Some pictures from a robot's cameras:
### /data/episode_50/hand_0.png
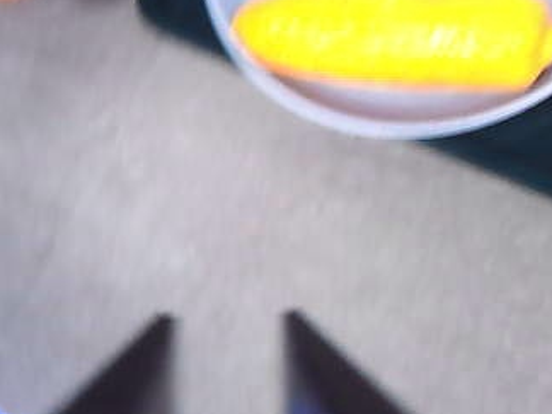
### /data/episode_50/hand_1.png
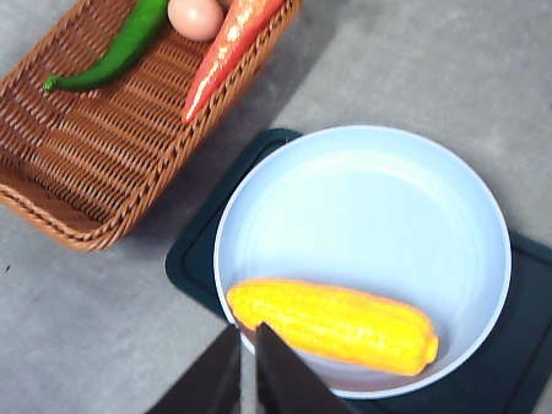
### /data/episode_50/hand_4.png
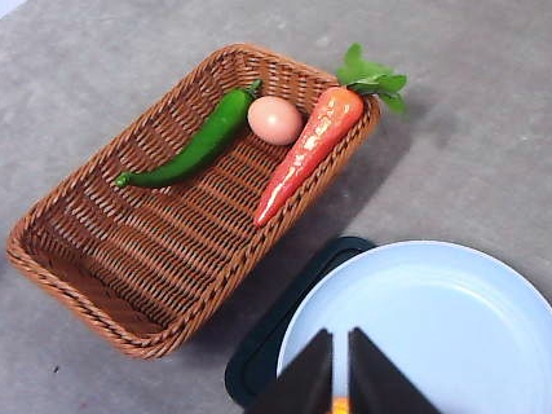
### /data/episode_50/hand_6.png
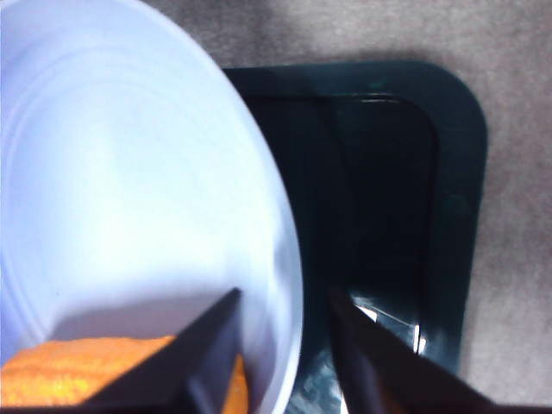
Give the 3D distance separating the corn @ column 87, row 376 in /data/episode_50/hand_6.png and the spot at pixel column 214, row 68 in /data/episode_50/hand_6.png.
110 millimeters.
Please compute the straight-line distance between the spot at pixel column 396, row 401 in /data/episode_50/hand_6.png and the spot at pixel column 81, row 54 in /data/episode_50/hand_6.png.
163 millimeters.
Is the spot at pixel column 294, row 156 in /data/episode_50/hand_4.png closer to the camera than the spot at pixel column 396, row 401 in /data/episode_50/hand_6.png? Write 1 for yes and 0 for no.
0
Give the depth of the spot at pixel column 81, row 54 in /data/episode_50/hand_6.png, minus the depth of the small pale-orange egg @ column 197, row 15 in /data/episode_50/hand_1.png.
-340 millimeters.
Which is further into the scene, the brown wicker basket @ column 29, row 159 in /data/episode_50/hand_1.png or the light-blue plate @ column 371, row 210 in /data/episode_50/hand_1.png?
The brown wicker basket.
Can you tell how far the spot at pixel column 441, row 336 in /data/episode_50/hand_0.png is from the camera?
338 millimeters.
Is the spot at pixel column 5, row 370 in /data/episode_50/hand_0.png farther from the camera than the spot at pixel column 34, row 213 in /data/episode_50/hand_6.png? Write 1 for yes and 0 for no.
1
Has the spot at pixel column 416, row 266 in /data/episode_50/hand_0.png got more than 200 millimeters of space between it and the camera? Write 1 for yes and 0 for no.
1
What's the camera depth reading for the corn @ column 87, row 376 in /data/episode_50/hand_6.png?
133 millimeters.
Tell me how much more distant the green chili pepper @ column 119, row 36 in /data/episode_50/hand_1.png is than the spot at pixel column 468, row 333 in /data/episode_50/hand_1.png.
153 millimeters.
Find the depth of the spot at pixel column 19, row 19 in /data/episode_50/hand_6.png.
152 millimeters.
